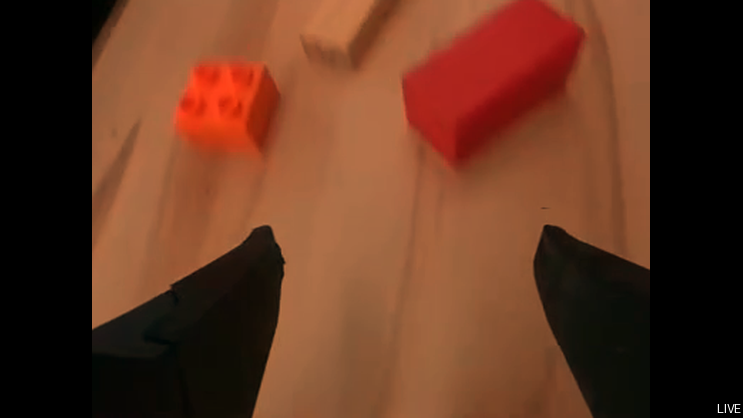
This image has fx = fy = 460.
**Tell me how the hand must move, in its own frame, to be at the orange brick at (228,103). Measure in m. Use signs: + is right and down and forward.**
[-0.064, -0.020, 0.083]

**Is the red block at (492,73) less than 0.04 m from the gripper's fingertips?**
no

